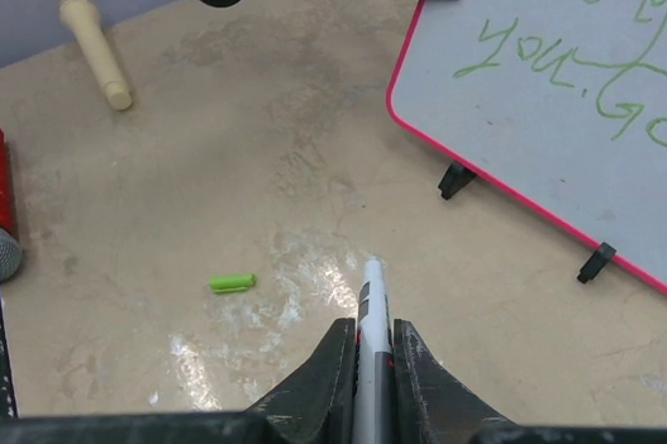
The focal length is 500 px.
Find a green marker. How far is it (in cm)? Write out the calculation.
Pixel: (237, 282)
Edges: (209, 285), (254, 281)
Span in pixels = sqrt((254 - 209)^2 + (285 - 281)^2) = 45 px
True span: about 4.1 cm
Depth = focal length * true span / span in pixels = 500 * 4.1 / 45 = 45.6 cm
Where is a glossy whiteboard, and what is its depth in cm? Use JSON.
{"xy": [605, 86], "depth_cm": 38.0}
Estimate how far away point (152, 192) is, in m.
0.53
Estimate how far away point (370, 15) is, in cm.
66.3
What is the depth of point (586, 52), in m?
0.38
